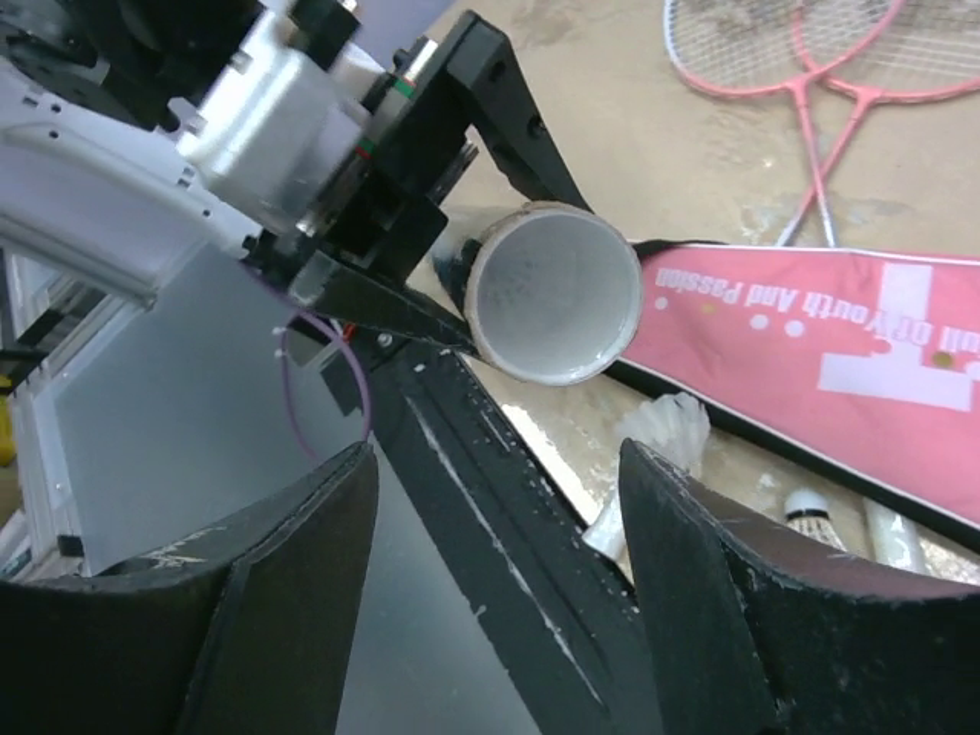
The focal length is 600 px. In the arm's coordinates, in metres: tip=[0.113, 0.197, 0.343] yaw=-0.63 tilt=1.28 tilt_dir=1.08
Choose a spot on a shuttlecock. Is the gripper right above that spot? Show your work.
Shuttlecock: at (807, 516)
Going straight down, the gripper lands at: (699, 553)
Gap right in the image ≈ 0.073 m
Gap up in the image ≈ 0.019 m
Image right, in the arm's axes = (cos(yaw), sin(yaw)) = (cos(-0.63), sin(-0.63)) = (0.808, -0.589)
Image up, in the arm's axes = (-sin(yaw), cos(yaw)) = (0.589, 0.808)
Move = gap right × image right + gap up × image up = 0.073 × (0.808, -0.589) + 0.019 × (0.589, 0.808) = (0.070, -0.028) m
Target = tip + move = (0.113, 0.197) + (0.070, -0.028) = (0.183, 0.169) m
Length of the move = √(0.070² + (-0.028)²) = 0.075 m
Lined up (within 0.02 m)? 0.075 ≥ 0.02, so no
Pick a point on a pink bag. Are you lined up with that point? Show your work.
Pink bag: at (842, 351)
Going straight down, the gripper lands at: (699, 553)
Gap right in the image ≈ 0.110 m
Gap up in the image ≈ 0.120 m
Image right, in the arm's axes = (cos(yaw), sin(yaw)) = (cos(-0.63), sin(-0.63)) = (0.808, -0.589)
Image up, in the arm's axes = (-sin(yaw), cos(yaw)) = (0.589, 0.808)
Move = gap right × image right + gap up × image up = 0.110 × (0.808, -0.589) + 0.120 × (0.589, 0.808) = (0.160, 0.032) m
Target = tip + move = (0.113, 0.197) + (0.160, 0.032) = (0.273, 0.229) m
Length of the move = √(0.160² + 0.032²) = 0.163 m
Lined up (within 0.02 m)? 0.163 ≥ 0.02, so no
